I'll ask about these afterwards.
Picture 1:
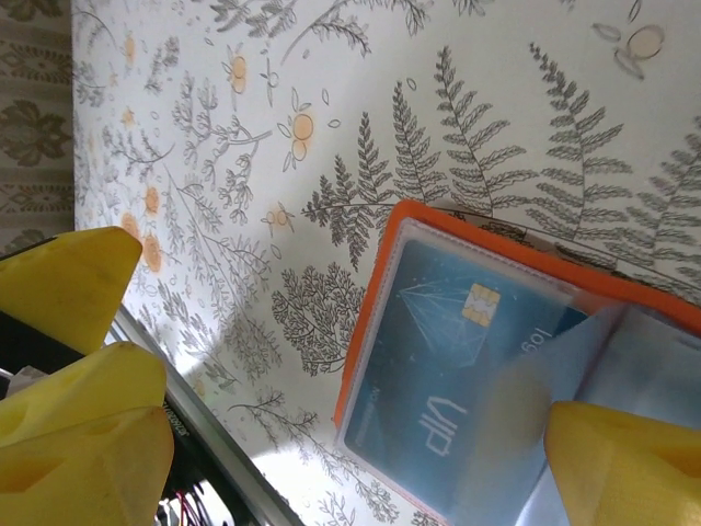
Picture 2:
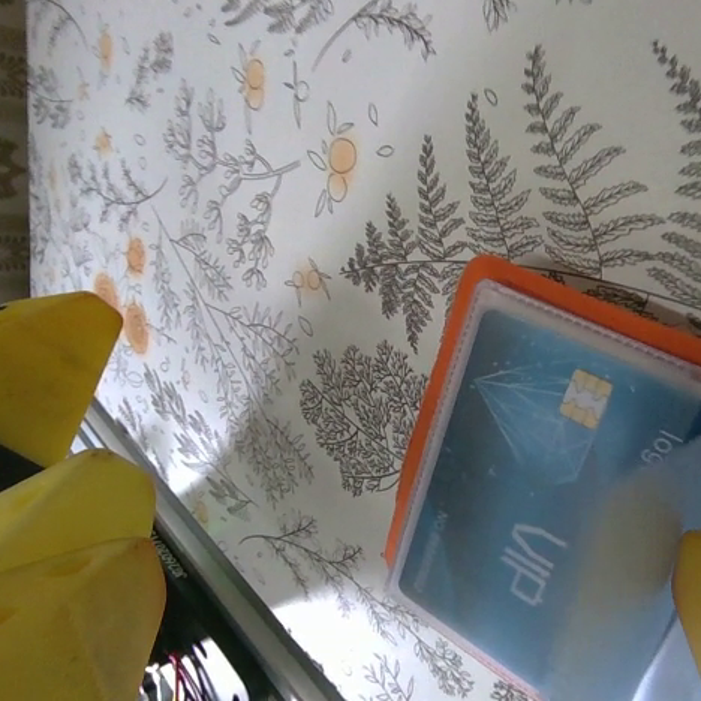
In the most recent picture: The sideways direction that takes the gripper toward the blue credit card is right.
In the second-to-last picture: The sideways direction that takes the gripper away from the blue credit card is left.
